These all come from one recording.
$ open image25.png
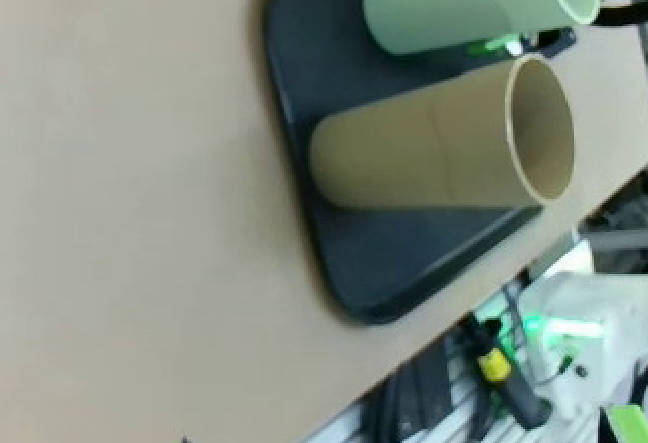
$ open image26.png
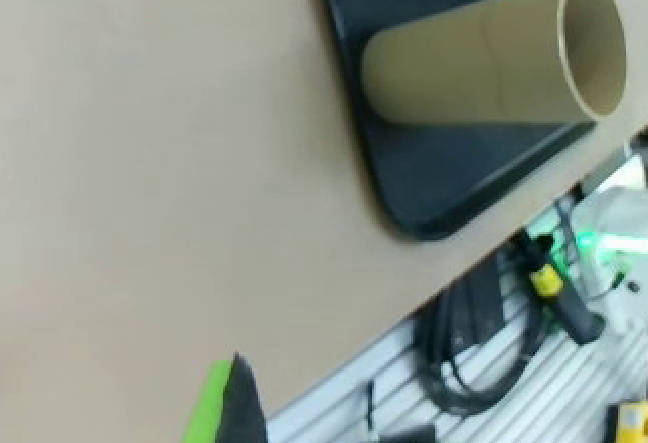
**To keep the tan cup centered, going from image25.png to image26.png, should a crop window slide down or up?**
up

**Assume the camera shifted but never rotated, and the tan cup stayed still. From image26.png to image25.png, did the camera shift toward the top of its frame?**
yes

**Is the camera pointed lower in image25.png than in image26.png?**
no

